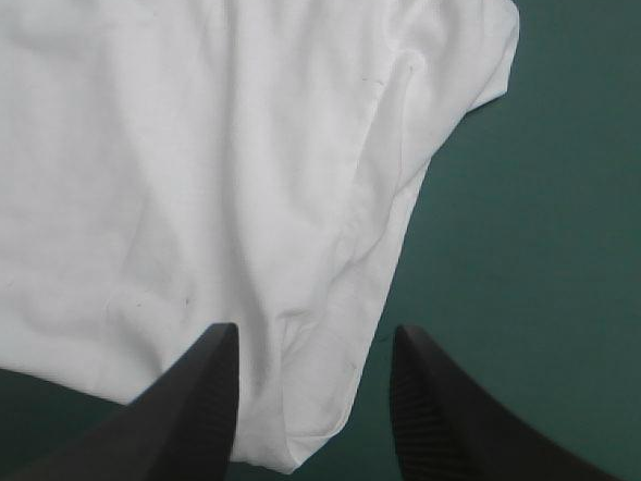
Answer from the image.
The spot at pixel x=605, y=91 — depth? 30 centimeters.
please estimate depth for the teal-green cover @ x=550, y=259 29 centimeters.
